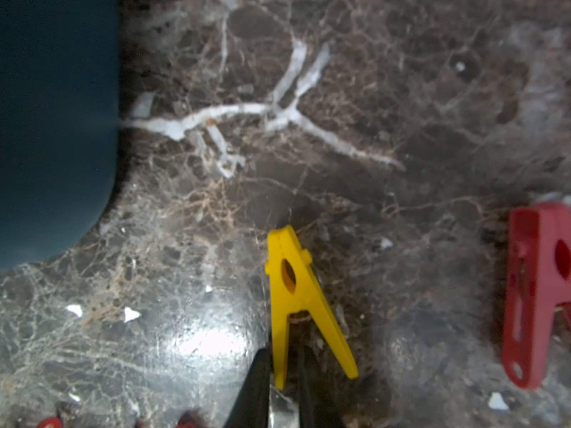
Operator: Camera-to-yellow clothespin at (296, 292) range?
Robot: ~84 mm
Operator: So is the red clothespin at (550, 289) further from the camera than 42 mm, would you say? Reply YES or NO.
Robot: YES
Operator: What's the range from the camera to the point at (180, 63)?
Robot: ~97 mm
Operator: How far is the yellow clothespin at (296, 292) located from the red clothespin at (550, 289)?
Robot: ~79 mm
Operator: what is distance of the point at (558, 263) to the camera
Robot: ~77 mm
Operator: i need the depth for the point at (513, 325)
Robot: ~83 mm
